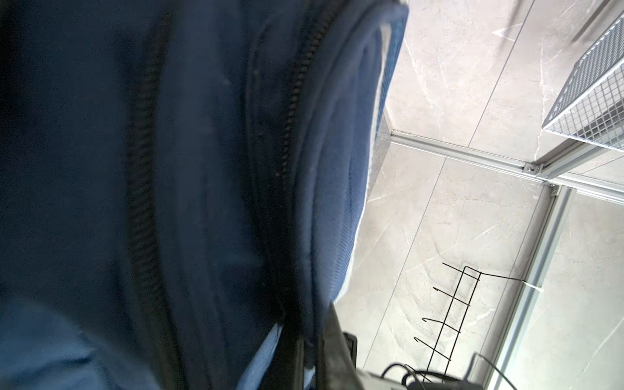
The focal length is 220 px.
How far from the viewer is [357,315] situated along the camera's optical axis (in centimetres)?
77.5

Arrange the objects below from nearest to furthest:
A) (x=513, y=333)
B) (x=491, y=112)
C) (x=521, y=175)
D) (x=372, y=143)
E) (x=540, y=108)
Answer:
(x=372, y=143), (x=540, y=108), (x=491, y=112), (x=513, y=333), (x=521, y=175)

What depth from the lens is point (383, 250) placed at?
780 millimetres

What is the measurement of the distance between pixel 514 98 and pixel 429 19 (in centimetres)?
23.7

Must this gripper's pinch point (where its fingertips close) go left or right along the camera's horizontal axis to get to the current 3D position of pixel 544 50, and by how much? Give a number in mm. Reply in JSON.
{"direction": "right", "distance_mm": 355}

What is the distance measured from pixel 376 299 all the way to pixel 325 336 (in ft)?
2.59

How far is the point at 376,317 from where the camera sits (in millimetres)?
746

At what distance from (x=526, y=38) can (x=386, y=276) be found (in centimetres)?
66.1

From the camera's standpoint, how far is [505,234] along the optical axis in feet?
2.11

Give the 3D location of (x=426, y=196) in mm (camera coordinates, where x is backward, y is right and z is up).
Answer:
(-752, 399, -30)

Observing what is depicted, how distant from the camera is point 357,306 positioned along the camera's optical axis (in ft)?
2.56

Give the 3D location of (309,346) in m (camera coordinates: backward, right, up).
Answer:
(-0.078, -0.001, -0.053)

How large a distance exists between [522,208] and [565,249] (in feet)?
0.41

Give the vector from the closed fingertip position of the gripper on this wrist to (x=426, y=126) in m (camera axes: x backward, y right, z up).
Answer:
(-0.596, 0.366, 0.229)

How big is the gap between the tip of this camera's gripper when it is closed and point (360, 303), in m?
0.78

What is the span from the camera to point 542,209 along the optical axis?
616mm

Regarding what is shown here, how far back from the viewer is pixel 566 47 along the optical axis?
1.027ft

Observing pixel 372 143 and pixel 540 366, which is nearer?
pixel 372 143

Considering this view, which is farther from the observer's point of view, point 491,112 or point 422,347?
point 422,347

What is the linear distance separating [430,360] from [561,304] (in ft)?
1.19

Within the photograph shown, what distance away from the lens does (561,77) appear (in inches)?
13.91

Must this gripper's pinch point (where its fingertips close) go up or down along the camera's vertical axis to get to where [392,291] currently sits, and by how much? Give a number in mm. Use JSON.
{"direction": "down", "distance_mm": 280}

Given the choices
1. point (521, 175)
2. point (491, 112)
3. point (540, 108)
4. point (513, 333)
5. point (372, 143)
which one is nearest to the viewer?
point (372, 143)

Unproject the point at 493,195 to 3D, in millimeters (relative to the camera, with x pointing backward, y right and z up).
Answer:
(-673, 562, -25)

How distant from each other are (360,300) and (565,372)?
51.0cm

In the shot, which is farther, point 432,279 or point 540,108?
point 432,279

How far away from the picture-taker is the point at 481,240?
665mm
